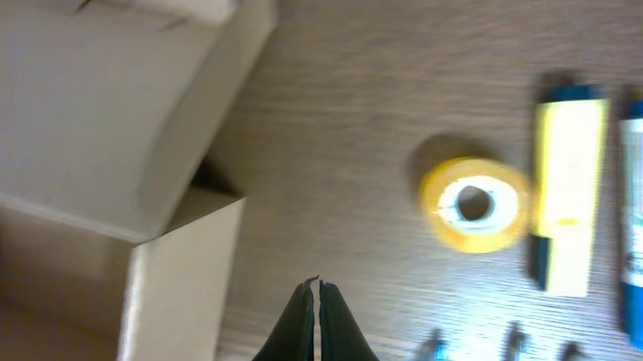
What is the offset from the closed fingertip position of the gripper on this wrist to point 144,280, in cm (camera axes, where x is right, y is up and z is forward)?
(-7.0, -0.6, 3.5)

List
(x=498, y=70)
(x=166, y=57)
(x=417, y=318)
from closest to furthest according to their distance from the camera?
1. (x=166, y=57)
2. (x=498, y=70)
3. (x=417, y=318)

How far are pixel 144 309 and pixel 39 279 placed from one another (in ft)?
0.62

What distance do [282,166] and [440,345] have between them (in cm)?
15.6

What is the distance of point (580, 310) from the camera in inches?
7.77

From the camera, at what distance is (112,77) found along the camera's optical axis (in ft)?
0.51

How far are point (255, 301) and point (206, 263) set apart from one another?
5.9 cm

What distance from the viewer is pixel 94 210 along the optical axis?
127mm

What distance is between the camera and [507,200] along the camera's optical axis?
7.05 inches

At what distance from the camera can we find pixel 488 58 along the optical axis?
0.19 metres

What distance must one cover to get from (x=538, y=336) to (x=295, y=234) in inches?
6.54

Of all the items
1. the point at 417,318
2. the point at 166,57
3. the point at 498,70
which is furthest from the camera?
the point at 417,318

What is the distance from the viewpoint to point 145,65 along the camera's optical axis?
0.522ft

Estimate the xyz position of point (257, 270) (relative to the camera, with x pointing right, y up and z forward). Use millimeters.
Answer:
(-42, -63, 225)

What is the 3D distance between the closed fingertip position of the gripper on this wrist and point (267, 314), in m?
0.15

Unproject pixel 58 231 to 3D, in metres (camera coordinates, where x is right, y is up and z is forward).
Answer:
(-0.196, -0.039, 0.243)

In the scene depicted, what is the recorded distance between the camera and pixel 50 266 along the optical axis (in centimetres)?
24.9

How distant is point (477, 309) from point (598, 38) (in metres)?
0.17

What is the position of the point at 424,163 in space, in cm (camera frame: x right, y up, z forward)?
(6.5, 0.9, 19.9)

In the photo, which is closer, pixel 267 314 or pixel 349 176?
pixel 349 176

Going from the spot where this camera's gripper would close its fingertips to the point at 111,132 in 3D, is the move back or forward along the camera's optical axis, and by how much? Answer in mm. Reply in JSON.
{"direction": "forward", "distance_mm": 46}

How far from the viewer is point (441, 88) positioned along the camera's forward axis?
0.629ft

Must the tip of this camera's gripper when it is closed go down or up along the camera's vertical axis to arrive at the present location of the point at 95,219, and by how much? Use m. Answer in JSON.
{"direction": "up", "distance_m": 0.019}

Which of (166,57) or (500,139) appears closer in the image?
(166,57)

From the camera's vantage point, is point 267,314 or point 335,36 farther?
point 267,314

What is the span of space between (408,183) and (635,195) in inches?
4.65

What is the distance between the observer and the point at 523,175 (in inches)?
7.54
